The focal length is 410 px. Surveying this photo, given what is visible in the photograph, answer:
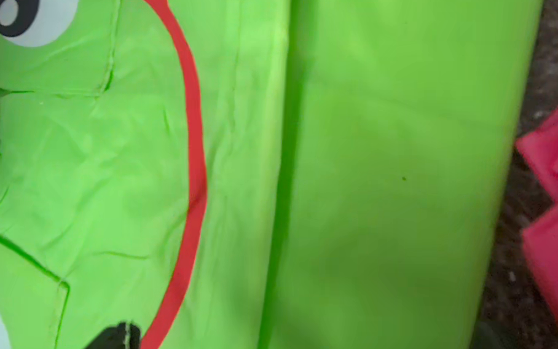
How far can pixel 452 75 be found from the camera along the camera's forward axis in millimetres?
112

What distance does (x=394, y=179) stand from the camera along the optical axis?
0.117 metres

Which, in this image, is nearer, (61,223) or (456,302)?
(456,302)

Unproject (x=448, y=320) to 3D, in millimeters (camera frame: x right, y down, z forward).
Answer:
(45, 35, 114)

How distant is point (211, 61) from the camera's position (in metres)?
0.130

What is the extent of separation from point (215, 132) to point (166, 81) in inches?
0.99

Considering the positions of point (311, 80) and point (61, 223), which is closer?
point (311, 80)

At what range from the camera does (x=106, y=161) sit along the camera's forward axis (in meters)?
0.148

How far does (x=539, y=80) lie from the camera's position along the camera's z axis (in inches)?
4.72

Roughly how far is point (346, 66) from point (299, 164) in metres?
0.031

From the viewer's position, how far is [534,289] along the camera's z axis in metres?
0.121

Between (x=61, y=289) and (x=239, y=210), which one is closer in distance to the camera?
(x=239, y=210)

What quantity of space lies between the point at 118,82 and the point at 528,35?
13.2cm

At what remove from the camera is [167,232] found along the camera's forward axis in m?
0.138

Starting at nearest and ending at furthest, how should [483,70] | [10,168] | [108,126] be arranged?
[483,70], [108,126], [10,168]

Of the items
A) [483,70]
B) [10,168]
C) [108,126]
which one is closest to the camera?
[483,70]

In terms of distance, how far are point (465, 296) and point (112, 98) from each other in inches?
4.99

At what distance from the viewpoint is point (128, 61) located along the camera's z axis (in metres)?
0.144

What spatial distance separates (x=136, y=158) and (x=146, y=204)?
15 mm

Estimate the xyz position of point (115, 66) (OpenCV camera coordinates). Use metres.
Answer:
(-0.058, -0.037, 0.147)

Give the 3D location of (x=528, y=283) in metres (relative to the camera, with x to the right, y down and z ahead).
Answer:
(0.072, 0.028, 0.122)

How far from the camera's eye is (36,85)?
16.4 cm

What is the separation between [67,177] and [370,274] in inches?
4.39
